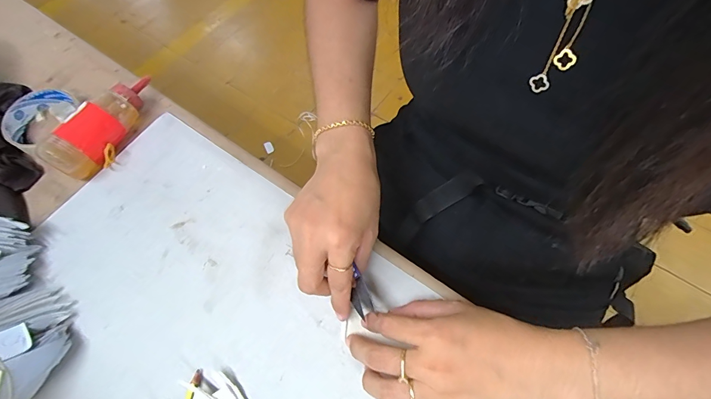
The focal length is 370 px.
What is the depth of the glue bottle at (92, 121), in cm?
40.9
